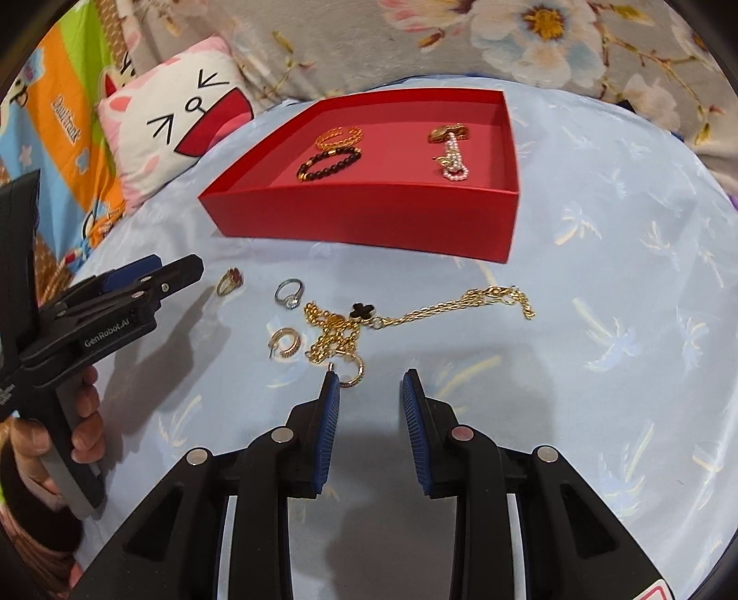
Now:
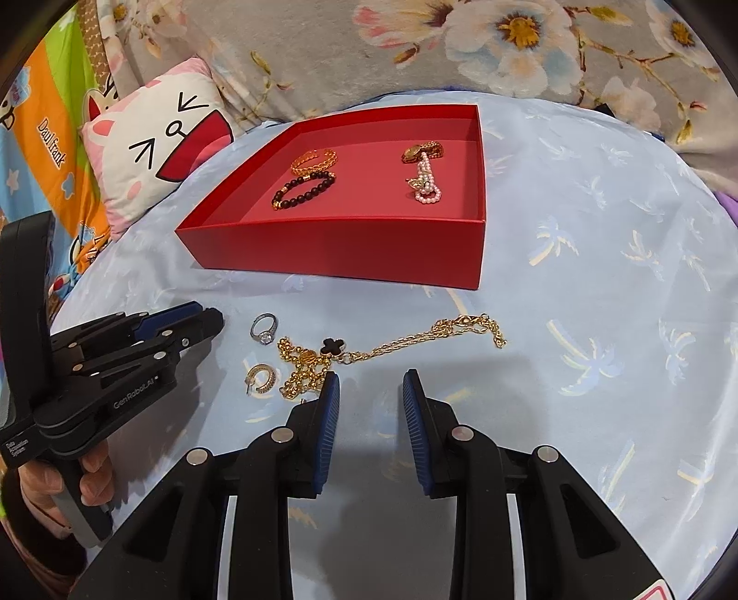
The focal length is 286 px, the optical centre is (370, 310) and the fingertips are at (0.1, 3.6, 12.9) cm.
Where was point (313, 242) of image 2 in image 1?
[345, 208]
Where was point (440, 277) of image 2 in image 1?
[470, 249]
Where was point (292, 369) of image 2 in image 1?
[319, 333]
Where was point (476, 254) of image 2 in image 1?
[506, 229]
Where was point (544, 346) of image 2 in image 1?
[570, 321]
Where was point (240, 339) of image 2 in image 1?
[263, 303]
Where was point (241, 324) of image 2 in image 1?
[265, 289]
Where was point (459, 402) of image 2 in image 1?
[488, 371]
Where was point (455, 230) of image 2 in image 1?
[485, 204]
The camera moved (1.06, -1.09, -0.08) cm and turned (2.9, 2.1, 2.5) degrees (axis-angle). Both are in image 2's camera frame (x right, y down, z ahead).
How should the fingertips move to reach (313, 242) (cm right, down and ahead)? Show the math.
In image 1: (345, 208)
Lens distortion: small
Corrected for the turn = (345, 208) rotated by (-2.9, -2.1, -2.5) degrees = (331, 225)
Shift in x = 331 - 313 = 18 px
Pixels from centre = 331 - 370 = -39 px
Depth = (focal length * move right - pixels from centre * move ahead) / shift = (286 * 1.06 - (-39) * (-0.08)) / 18 = (303.16 - 3.12) / 18 = 300.04 / 18 = 16.7 cm
Right of the camera: about -3.5 cm
Down from the camera: about -4.1 cm
Offset = (right, down, depth) - fingertips = (-3.5, -4.1, 16.7) - (0.1, 3.6, 12.9) = (-3.6, -7.7, 3.8) cm
Between the fingers? no
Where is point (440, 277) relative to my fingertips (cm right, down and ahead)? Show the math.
In image 1: (470, 249)
Lens distortion: too large to triangulate
Estimated depth: about 16.0 cm
Right of the camera = (x - centre x) * depth / focal length = (440 - 370) * 16.0 / 286 = 3.9 cm
Down from the camera = (y - centre y) * depth / focal length = (277 - 310) * 16.0 / 286 = -1.8 cm
Offset = (right, down, depth) - fingertips = (3.9, -1.8, 16.0) - (0.1, 3.6, 12.9) = (3.8, -5.4, 3.1) cm
Between the fingers? no
